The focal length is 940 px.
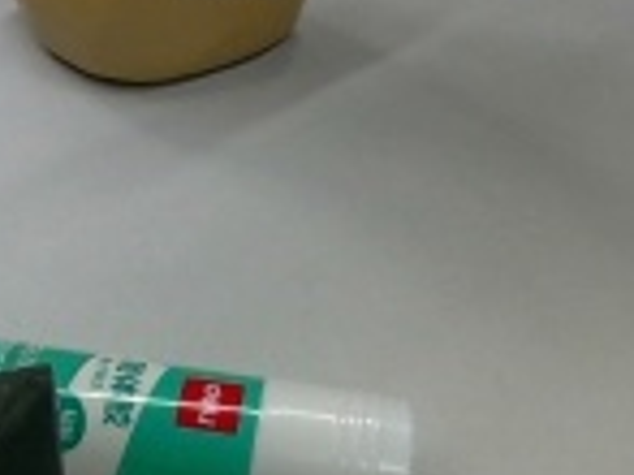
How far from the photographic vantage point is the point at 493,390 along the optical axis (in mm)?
195

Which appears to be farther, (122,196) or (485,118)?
(485,118)

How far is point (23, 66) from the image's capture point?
26.3 cm

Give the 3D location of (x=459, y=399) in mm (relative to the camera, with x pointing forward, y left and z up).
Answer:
(192, -30, -34)

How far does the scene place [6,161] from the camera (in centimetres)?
23.1

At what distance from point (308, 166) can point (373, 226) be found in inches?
1.08

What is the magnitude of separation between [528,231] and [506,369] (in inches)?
1.97

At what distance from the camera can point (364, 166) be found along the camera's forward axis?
0.250 m

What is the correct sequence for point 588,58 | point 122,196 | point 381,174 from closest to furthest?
point 122,196, point 381,174, point 588,58

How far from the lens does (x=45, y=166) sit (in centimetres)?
23.2

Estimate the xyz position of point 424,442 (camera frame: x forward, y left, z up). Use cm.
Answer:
(18.2, -2.1, -4.1)

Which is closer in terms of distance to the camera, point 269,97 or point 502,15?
point 269,97

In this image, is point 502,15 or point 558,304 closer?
point 558,304

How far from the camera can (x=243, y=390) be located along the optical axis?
0.503 feet

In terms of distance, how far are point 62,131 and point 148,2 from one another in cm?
3.9

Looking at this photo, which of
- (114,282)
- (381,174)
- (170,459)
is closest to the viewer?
(170,459)

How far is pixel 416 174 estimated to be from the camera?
0.820ft

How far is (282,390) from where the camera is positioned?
0.510 ft

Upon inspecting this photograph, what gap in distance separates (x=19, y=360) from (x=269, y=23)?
147 mm

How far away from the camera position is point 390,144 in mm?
259

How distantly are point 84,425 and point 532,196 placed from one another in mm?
145

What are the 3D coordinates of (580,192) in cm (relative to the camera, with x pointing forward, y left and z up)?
(25.4, -7.1, 1.2)

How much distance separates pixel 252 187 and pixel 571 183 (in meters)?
0.088
